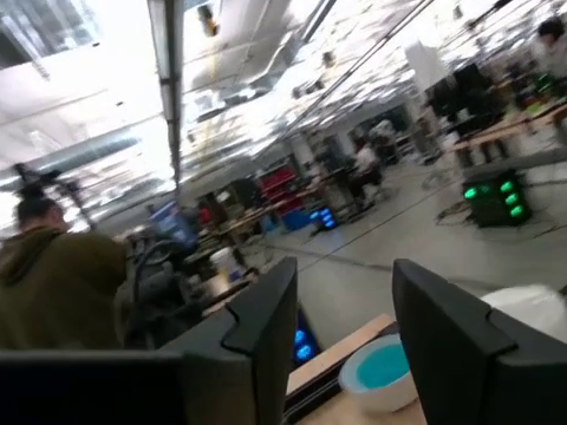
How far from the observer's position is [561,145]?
2.789 metres

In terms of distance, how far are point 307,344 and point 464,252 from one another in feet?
4.967

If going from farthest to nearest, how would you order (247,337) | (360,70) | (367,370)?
1. (360,70)
2. (367,370)
3. (247,337)

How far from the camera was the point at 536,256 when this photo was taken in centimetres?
248.5

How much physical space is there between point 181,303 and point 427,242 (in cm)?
359.9

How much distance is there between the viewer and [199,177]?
5251 millimetres

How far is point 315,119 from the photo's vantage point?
525.9cm

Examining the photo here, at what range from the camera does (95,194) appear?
4.870m

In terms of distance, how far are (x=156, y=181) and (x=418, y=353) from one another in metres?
5.225

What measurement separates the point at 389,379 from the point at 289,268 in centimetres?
67.1

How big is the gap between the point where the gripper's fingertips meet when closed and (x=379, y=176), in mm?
5443

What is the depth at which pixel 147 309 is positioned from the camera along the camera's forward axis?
405mm

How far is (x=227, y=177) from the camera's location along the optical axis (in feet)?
17.345

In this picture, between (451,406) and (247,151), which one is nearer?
(451,406)

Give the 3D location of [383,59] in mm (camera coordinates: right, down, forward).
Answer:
(1351, -2068, 5071)

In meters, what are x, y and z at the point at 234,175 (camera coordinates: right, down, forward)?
(-0.656, -0.507, 5.291)

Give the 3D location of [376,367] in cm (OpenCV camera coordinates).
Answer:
(17.5, 29.2, 70.7)

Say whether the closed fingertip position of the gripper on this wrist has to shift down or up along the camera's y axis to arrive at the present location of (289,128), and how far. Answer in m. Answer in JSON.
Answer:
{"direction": "up", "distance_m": 1.177}

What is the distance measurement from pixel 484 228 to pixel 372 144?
2.312m

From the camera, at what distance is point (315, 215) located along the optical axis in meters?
5.517

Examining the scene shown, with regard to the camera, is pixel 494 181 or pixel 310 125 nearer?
pixel 494 181

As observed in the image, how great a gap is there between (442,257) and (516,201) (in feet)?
2.579

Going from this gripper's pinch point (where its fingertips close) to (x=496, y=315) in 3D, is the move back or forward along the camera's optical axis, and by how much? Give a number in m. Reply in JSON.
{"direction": "back", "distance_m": 0.040}

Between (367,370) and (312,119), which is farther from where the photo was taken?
(312,119)

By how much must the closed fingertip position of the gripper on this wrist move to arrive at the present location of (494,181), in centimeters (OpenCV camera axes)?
(177.2, -28.5, 300.4)

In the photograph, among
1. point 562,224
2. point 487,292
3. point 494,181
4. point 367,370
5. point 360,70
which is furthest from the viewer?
point 360,70

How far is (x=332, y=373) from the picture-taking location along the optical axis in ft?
2.722
